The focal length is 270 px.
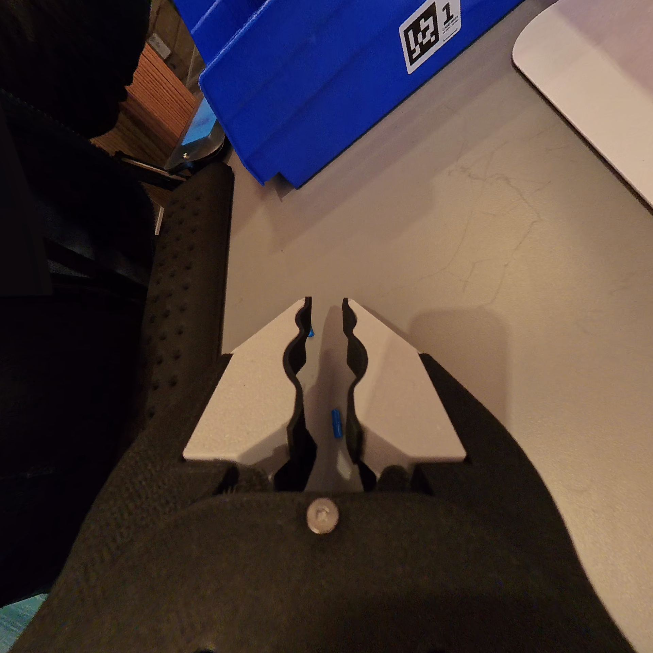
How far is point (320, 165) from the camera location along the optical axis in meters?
0.233

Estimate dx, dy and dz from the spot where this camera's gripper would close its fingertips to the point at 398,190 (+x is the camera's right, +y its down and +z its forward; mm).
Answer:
(51, -81, 41)

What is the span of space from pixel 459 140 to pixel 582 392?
0.166 metres

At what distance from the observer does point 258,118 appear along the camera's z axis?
185 mm

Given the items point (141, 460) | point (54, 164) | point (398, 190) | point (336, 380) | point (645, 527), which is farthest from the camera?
point (54, 164)

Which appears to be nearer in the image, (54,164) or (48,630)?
(48,630)

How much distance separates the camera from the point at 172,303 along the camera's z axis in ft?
0.818

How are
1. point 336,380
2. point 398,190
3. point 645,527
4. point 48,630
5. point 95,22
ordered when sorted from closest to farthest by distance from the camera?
1. point 48,630
2. point 645,527
3. point 336,380
4. point 398,190
5. point 95,22

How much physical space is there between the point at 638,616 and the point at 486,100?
10.30 inches

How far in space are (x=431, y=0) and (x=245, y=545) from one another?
277 mm

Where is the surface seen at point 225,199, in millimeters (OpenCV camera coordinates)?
(-104, -132, 285)

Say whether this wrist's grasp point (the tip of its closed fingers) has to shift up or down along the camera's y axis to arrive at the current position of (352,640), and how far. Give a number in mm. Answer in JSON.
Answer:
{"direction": "down", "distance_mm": 57}

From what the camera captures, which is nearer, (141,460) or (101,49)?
(141,460)

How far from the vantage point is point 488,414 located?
7.3 cm

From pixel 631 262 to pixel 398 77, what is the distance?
0.622ft

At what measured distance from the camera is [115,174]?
283mm

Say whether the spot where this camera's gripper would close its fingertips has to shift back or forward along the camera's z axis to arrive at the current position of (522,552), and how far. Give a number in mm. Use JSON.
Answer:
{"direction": "back", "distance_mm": 107}

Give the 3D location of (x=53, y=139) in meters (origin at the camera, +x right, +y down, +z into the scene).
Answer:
(-0.233, -0.159, 0.234)

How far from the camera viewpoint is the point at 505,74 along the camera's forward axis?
17.9 centimetres

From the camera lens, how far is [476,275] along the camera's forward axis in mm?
151

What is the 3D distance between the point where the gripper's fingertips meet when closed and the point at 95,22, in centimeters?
40.8

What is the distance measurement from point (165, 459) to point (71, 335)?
0.221 m

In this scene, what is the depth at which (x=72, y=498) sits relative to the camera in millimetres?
206

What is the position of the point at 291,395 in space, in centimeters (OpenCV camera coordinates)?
(-1.0, 2.0, 7.8)

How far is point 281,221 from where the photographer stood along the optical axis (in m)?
0.245

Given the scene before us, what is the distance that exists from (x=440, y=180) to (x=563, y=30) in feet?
0.354
